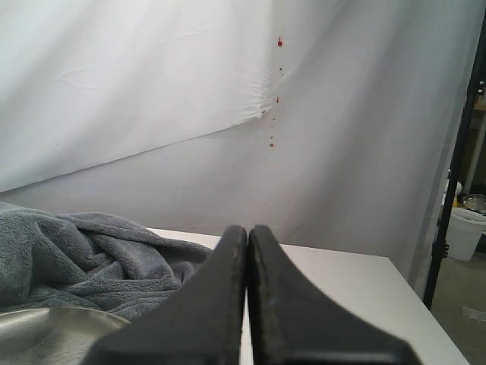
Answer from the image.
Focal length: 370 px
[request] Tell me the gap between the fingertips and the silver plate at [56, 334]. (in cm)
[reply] 39.3
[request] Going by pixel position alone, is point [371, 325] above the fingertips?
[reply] no
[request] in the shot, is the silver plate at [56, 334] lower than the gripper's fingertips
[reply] yes
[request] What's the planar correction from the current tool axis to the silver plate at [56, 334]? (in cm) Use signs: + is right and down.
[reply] (-20.4, 24.6)
